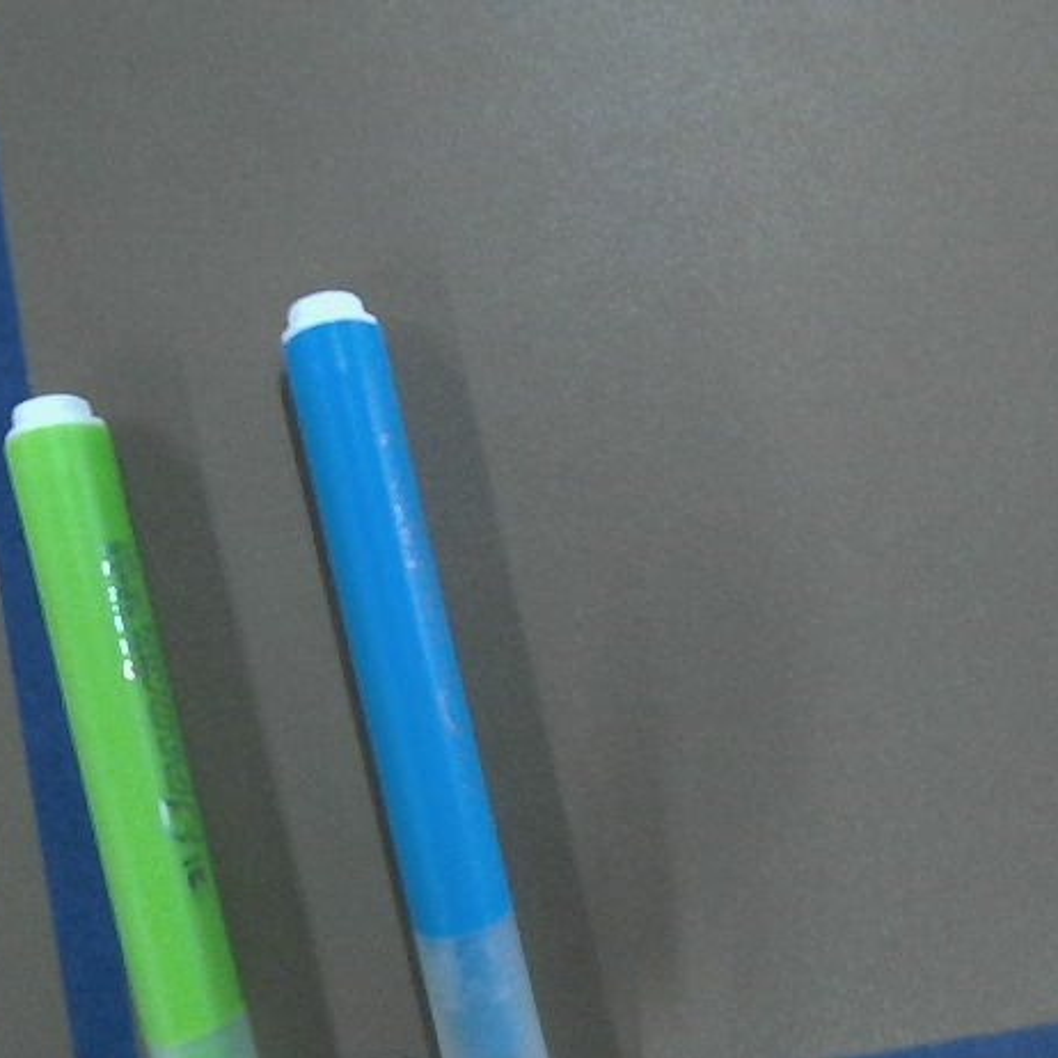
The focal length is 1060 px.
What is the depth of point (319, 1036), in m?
0.167
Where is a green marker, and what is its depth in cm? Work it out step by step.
Pixel: (60, 447)
Edge pixels: (80, 764), (182, 739)
Apparent size = sqrt((182 - 80)**2 + (764 - 739)**2) = 105 px
True size ~ 1.5 cm
Depth = focal length * true size / apparent size = 1060 * 1.5 / 105 = 15.1 cm
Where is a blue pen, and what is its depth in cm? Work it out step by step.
Pixel: (385, 582)
Edge pixels: (364, 711), (460, 689)
Apparent size = sqrt((460 - 364)**2 + (711 - 689)**2) = 98 px
True size ~ 1.5 cm
Depth = focal length * true size / apparent size = 1060 * 1.5 / 98 = 16.2 cm
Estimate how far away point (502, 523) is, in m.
0.172
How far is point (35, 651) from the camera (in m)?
0.172
